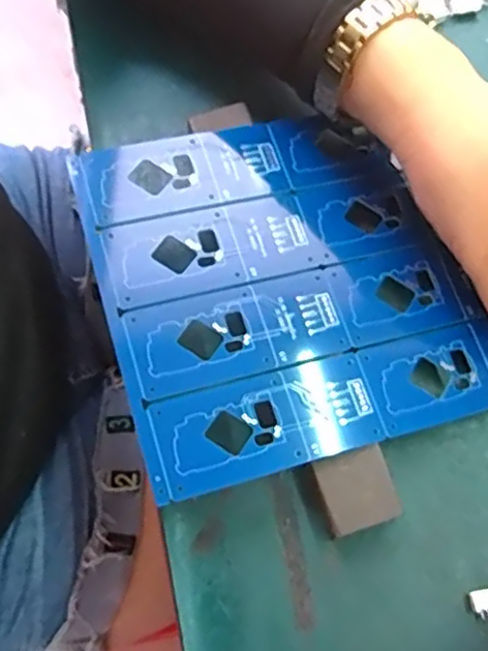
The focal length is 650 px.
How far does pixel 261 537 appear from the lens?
261 mm

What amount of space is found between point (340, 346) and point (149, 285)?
8.4 cm

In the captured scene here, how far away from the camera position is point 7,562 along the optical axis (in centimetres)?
38.0

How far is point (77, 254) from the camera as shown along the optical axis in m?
0.445

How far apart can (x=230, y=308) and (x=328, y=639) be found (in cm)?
13.7

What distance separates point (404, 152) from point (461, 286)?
69 mm

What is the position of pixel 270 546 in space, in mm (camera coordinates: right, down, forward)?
(11, 90, 260)

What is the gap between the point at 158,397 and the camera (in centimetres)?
25.6

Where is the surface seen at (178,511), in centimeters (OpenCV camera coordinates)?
(-2.7, 7.6, 26.3)

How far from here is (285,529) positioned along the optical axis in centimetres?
26.2

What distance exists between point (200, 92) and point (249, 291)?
131 millimetres

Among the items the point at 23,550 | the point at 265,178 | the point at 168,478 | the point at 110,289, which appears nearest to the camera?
the point at 168,478

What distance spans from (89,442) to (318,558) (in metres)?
0.198

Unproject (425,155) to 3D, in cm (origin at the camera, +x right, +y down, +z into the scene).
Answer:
(7.0, -6.5, 25.3)

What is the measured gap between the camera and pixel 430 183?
10.08 inches

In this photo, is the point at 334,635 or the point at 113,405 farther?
the point at 113,405

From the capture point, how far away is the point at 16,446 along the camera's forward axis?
346 mm

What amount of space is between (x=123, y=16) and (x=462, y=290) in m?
0.227

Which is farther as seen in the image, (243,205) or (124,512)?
(124,512)

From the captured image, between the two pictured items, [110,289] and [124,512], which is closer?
[110,289]

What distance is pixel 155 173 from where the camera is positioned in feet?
0.985

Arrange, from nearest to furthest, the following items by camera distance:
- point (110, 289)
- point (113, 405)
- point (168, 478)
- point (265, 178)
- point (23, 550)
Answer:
point (168, 478), point (110, 289), point (265, 178), point (23, 550), point (113, 405)

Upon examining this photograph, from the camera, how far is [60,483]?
39.6 cm
